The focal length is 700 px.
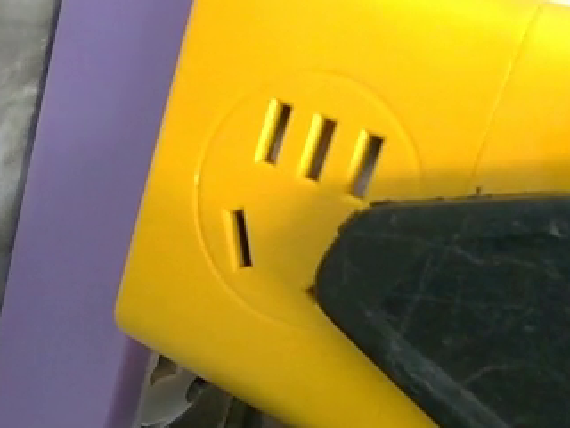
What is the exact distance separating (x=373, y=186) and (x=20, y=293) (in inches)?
2.98

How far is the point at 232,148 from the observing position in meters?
0.10

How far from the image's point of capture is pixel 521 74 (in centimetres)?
7.7

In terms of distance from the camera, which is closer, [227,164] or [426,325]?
[426,325]

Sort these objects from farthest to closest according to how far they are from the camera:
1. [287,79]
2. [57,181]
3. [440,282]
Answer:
[57,181], [287,79], [440,282]

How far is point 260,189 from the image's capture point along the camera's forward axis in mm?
93

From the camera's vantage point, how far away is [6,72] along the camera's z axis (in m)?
0.12

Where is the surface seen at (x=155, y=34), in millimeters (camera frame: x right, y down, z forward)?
(-19, -26, 106)

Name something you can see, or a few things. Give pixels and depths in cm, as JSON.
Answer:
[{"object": "cube", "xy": [301, 193], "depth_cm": 9.0}, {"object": "purple block", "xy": [70, 211], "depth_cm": 11.8}]

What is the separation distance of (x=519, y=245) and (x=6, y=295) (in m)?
0.10

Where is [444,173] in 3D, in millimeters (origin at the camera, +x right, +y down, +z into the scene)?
(18, -4, 81)

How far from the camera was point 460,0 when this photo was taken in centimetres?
8.0

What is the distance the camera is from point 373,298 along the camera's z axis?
0.237 ft

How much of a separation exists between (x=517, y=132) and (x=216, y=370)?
0.05 metres

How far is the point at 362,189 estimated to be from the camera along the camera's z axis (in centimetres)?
8.7

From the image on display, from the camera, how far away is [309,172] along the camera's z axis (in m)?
0.09

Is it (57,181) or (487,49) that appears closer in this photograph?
(487,49)
